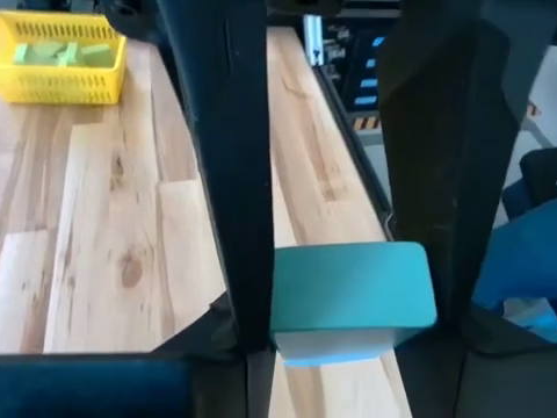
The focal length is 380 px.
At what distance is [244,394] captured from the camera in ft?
0.21

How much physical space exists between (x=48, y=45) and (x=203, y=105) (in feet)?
1.62

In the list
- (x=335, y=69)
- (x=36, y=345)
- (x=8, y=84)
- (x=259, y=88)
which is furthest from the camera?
(x=335, y=69)

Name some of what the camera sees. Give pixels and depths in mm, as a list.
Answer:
- teal block (353,295): 69 mm

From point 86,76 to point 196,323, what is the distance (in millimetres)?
445

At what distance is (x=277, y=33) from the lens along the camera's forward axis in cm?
61.3

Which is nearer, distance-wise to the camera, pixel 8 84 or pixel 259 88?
pixel 259 88

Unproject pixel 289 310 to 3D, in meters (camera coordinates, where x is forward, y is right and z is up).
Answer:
(0.070, 0.002, -0.019)

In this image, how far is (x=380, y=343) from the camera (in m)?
0.09

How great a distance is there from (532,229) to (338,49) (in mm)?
570

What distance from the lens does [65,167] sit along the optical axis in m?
0.41

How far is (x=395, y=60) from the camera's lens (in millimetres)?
99

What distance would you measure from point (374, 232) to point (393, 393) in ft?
0.52

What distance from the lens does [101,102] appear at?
1.531 ft

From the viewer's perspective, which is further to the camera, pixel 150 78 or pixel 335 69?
pixel 335 69

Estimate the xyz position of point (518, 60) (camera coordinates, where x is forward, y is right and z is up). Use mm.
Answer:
(66, 44, 27)

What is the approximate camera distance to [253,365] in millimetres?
70

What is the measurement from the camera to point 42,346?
303mm
